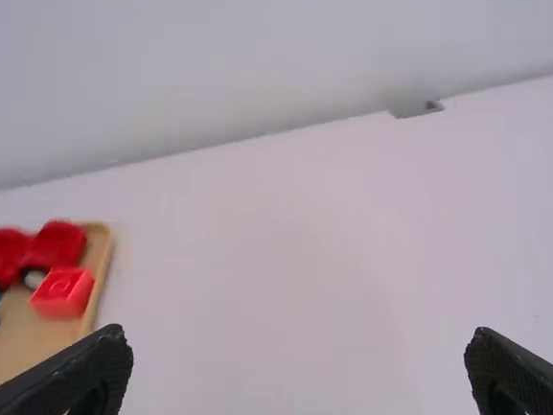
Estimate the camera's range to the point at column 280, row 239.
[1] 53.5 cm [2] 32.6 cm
[2] 32.6 cm
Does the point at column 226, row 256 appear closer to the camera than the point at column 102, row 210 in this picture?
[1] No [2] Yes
[2] Yes
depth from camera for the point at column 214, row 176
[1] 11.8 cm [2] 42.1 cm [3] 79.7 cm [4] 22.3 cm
[2] 42.1 cm
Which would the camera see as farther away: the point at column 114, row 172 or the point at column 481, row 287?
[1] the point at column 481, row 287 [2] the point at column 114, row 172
[2] the point at column 114, row 172
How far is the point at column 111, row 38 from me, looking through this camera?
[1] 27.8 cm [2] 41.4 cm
[2] 41.4 cm
